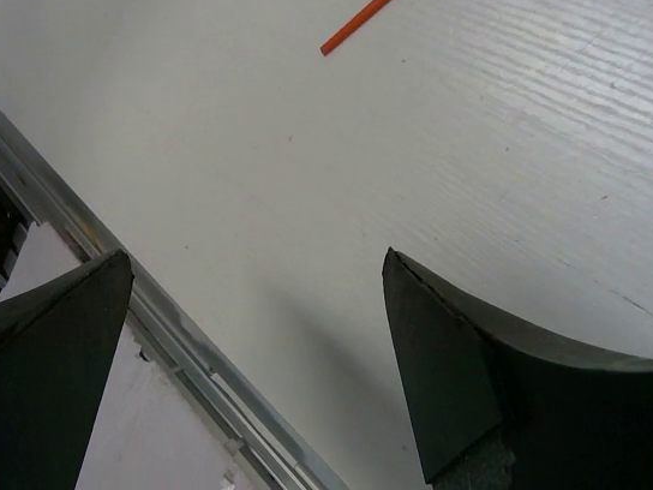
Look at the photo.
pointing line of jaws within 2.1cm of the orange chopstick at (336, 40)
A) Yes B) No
B

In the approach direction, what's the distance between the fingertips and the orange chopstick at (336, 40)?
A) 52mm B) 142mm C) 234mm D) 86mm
B

